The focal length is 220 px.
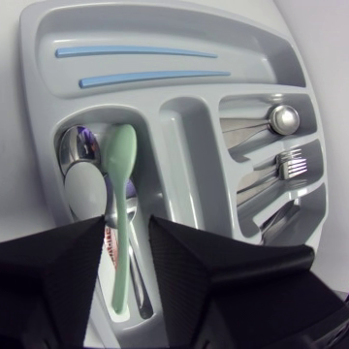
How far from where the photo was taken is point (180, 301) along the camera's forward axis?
65mm

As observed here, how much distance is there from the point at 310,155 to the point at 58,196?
0.338 metres

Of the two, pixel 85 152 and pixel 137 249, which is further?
pixel 137 249

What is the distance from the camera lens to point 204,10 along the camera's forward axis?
0.527 feet

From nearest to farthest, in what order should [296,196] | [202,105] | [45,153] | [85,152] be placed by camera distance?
1. [45,153]
2. [85,152]
3. [202,105]
4. [296,196]

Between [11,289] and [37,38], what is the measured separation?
14.6 cm

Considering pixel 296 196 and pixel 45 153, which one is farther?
pixel 296 196

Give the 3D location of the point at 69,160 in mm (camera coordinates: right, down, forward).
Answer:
(-63, -8, 122)

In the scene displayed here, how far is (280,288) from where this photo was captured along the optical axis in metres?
0.044

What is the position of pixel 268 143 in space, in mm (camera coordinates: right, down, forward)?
(116, -35, 249)

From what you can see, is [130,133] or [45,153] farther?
[130,133]

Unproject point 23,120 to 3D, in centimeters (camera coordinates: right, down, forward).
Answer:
(-10.0, -3.6, 12.0)

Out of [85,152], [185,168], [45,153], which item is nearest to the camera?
[45,153]

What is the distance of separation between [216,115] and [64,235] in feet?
0.436

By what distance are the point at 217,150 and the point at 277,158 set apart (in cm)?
17.2

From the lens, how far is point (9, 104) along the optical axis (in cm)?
11.4

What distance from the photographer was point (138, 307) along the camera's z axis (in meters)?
0.162

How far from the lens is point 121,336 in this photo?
144 mm

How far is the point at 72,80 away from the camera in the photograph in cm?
13.9

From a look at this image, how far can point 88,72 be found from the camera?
14.6 cm

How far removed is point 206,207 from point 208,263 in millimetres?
133

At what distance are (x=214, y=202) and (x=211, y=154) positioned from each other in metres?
0.038

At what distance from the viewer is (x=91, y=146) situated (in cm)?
13.0
